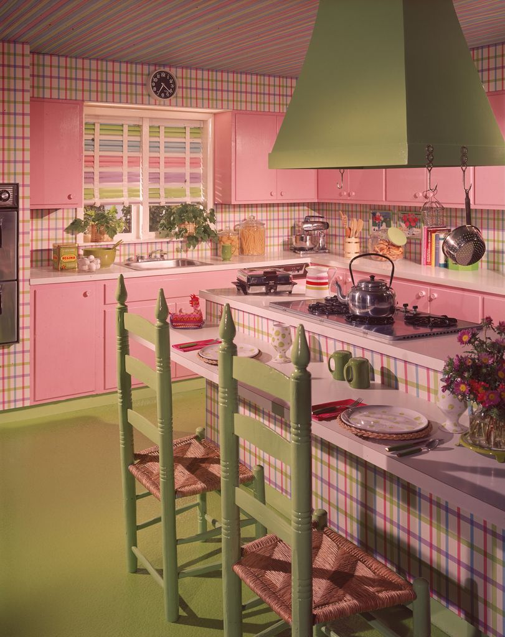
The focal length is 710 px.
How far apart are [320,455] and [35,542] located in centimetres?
138

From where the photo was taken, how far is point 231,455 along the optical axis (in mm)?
2176

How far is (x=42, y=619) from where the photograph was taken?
2.69 m

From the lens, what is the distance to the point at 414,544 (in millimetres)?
2691

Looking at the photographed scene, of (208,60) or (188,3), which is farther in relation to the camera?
(208,60)

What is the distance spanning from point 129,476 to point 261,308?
3.76 ft

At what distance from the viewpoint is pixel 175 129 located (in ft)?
20.0

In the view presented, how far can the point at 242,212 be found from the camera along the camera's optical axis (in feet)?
21.1

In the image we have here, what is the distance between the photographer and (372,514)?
2.92 meters

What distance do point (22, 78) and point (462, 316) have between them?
3.31 metres

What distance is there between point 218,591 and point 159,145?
4134mm

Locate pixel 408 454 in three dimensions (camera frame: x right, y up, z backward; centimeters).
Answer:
(48, -42, -218)

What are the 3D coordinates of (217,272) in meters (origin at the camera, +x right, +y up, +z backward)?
(-0.28, 0.36, -5.64)

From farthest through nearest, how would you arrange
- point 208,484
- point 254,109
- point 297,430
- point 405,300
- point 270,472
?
point 254,109, point 405,300, point 270,472, point 208,484, point 297,430

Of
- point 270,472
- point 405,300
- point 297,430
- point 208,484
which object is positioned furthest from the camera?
point 405,300

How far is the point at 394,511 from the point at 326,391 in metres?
0.53

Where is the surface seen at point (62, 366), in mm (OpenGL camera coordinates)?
(-1349, -343, -5059)

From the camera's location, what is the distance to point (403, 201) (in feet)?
18.2

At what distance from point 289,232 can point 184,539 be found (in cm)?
431

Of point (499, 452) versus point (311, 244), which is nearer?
point (499, 452)

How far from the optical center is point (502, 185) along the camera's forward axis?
4836 mm

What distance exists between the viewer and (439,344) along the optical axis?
2.87m

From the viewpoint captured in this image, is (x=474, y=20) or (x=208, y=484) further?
(x=474, y=20)
